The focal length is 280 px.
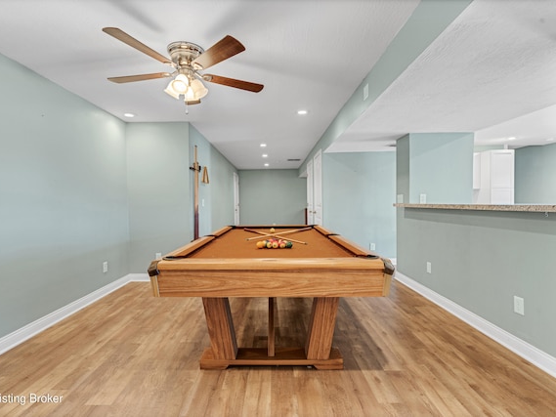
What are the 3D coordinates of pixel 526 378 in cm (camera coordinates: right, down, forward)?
(151, 104, 175)

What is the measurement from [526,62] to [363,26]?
1033 mm

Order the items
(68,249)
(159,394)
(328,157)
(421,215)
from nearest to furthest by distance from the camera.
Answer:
(159,394), (68,249), (421,215), (328,157)

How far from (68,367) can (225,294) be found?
4.53ft

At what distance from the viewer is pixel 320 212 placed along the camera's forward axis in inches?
202

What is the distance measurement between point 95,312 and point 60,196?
4.00ft

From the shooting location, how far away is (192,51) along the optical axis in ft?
6.54

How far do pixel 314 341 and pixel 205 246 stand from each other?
0.99m

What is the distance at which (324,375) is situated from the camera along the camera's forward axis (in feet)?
5.72

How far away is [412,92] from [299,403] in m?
2.34

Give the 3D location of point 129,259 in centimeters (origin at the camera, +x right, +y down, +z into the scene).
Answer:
(-211, 72, 382)

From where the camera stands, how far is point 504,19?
1379mm

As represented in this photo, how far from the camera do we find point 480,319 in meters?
2.42

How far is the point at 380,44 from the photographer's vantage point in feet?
6.70

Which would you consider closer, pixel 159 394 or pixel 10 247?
pixel 159 394

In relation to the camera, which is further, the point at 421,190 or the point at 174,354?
the point at 421,190

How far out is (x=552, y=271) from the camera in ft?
6.05

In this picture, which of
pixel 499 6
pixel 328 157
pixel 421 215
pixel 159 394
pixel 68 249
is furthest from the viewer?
pixel 328 157

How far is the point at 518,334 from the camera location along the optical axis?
207cm

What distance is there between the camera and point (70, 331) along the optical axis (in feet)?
7.62

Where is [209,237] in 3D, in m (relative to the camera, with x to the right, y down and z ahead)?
(-0.59, 0.25, 2.34)

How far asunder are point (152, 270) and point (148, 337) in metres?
1.25

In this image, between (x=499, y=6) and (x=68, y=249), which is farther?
(x=68, y=249)
